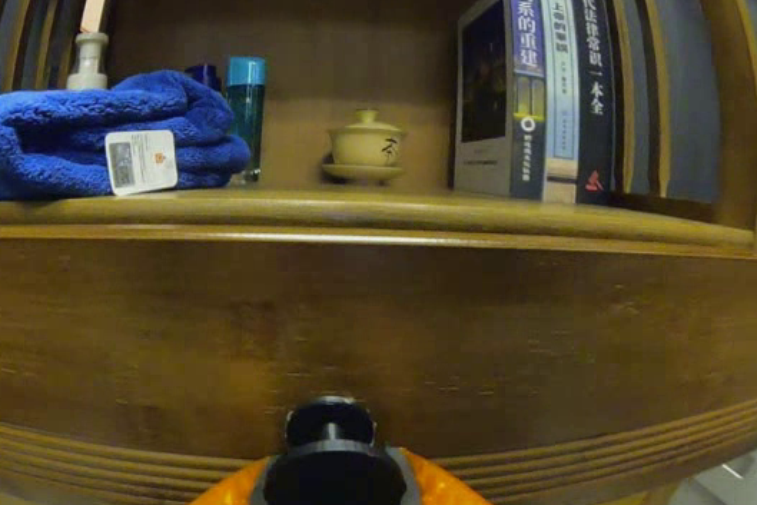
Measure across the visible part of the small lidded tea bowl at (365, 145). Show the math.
Physical span ≈ 7.3 cm
Edges: (330, 145), (401, 150)
Span in pixels = √((401 - 330)² + (150 - 145)²) = 71 px
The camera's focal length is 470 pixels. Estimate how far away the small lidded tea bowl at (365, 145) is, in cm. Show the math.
Depth = focal length × physical span / span in pixels = 470 × 7.3 / 71 = 48.3 cm
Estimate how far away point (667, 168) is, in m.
0.310
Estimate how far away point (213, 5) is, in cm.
49.3
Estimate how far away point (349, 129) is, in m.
0.445
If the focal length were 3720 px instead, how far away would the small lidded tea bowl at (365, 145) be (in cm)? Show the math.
Depth = focal length × physical span / span in pixels = 3720 × 7.3 / 71 = 382.5 cm
